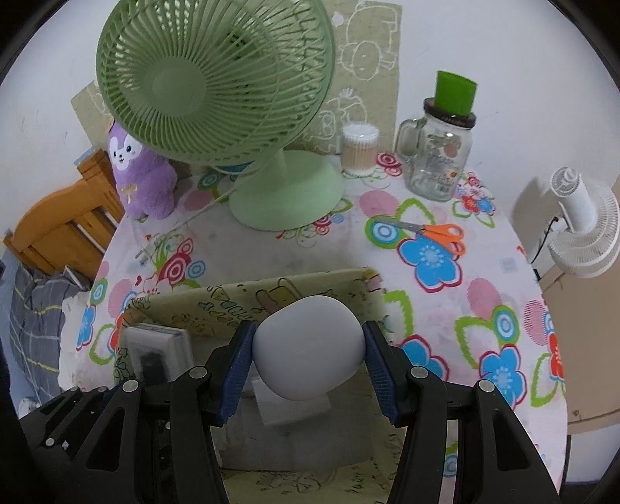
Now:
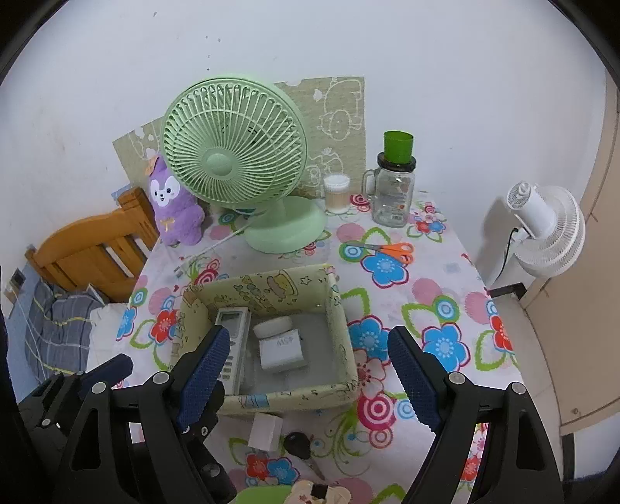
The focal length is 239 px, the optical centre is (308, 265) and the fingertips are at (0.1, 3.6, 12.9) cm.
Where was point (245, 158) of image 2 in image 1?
[219, 80]
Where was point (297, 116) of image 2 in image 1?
[319, 11]
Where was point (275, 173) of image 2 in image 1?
[272, 105]
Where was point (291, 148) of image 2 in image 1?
[302, 66]
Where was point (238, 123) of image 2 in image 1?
[212, 23]
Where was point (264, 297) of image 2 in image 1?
[253, 317]
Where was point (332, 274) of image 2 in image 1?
[378, 290]
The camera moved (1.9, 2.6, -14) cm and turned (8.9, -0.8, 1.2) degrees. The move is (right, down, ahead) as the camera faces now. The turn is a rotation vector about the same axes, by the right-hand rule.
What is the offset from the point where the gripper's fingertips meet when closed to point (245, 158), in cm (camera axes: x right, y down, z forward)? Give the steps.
Match in image 1: (219, 80)
Lens distortion: too large to triangulate
Depth ≈ 26.6 cm
Right of the camera ≈ -7.8 cm
Down from the camera ≈ -13.2 cm
Offset = (right, down, depth) − fingertips = (-7.8, -13.2, 26.6) − (0.1, 3.6, 12.9) = (-7.9, -16.8, 13.7) cm
Is that point where the fingertips would close? no
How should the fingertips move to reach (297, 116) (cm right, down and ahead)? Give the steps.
Match in image 1: (319, 11)
Lens distortion: too large to triangulate
Depth ≈ 24.3 cm
Right of the camera ≈ -1.3 cm
Down from the camera ≈ -17.7 cm
Offset = (right, down, depth) − fingertips = (-1.3, -17.7, 24.3) − (0.1, 3.6, 12.9) = (-1.4, -21.3, 11.4) cm
Is that point where the fingertips would close? no
